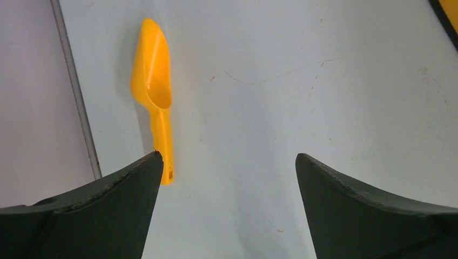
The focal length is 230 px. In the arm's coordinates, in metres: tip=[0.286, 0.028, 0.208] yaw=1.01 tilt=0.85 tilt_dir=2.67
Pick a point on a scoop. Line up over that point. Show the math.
Scoop: pixel (150, 79)
Where the gripper would land: (242, 137)
Gap right in the picture ≈ -0.118 m
Gap up in the picture ≈ 0.079 m
Picture right, in the arm's axes = (cos(yaw), sin(yaw)) = (cos(1.01), sin(1.01)) = (0.532, 0.847)
Picture up, in the arm's axes = (-sin(yaw), cos(yaw)) = (-0.847, 0.532)
Move = gap right * picture right + gap up * picture up = -0.118 * (0.532, 0.847) + 0.079 * (-0.847, 0.532) = (-0.130, -0.058) m
New position = tip + move = (0.286, 0.028) + (-0.130, -0.058) = (0.156, -0.030) m
Distance to move = sqrt((-0.130)^2 + (-0.058)^2) = 0.142 m
Already lined up (within 0.02 m)? 0.142 >= 0.02, so no
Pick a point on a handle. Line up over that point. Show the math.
Handle: pixel (161, 129)
Where the gripper would land: (242, 137)
Gap right in the picture ≈ -0.110 m
Gap up in the picture ≈ 0.014 m
Picture right, in the arm's axes = (cos(yaw), sin(yaw)) = (cos(1.01), sin(1.01)) = (0.532, 0.847)
Picture up, in the arm's axes = (-sin(yaw), cos(yaw)) = (-0.847, 0.532)
Move = gap right * picture right + gap up * picture up = -0.110 * (0.532, 0.847) + 0.014 * (-0.847, 0.532) = (-0.070, -0.086) m
New position = tip + move = (0.286, 0.028) + (-0.070, -0.086) = (0.216, -0.058) m
Distance to move = sqrt((-0.070)^2 + (-0.086)^2) = 0.111 m
Already lined up (within 0.02 m)? 0.111 >= 0.02, so no
